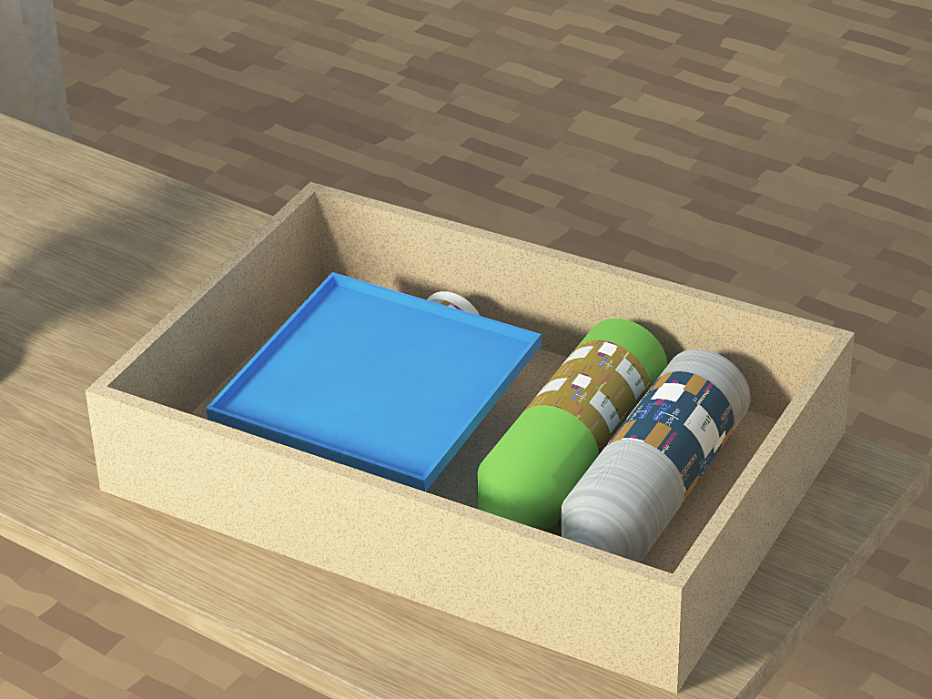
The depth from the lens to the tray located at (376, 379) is 7 ft.
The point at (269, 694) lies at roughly 11 ft from the camera.
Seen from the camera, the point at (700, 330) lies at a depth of 7 ft.
